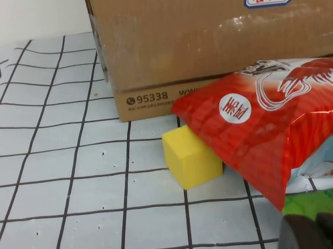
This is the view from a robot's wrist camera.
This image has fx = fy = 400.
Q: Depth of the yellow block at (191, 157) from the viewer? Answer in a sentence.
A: The depth is 31 cm.
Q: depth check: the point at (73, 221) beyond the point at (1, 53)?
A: no
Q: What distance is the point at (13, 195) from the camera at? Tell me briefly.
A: Roughly 35 cm.
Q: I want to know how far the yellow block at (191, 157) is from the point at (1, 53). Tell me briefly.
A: roughly 42 cm
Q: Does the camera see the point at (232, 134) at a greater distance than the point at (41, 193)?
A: no
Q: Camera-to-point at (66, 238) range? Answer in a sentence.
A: I'd say 31 cm.
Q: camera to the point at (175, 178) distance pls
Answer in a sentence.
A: The point at (175, 178) sits about 34 cm away.
